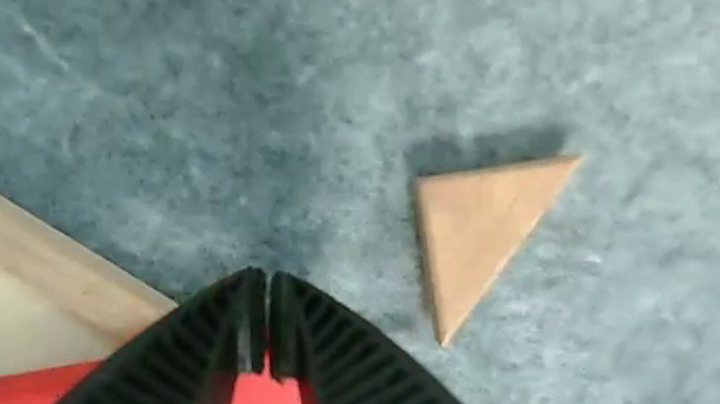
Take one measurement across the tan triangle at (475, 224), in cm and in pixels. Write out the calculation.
Actual span ≈ 2.4 cm
Endpoints: (417, 181), (513, 252)
Span in pixels = sqrt((513 - 417)^2 + (252 - 181)^2) = 119 px
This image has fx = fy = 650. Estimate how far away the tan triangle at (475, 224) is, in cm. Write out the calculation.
Depth = focal length * actual span / span in pixels = 650 * 2.4 / 119 = 13.1 cm
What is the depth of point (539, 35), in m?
0.14
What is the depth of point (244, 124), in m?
0.14
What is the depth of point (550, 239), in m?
0.14
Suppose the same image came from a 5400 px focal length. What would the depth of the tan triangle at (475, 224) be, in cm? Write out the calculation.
Depth = focal length * actual span / span in pixels = 5400 * 2.4 / 119 = 108.9 cm
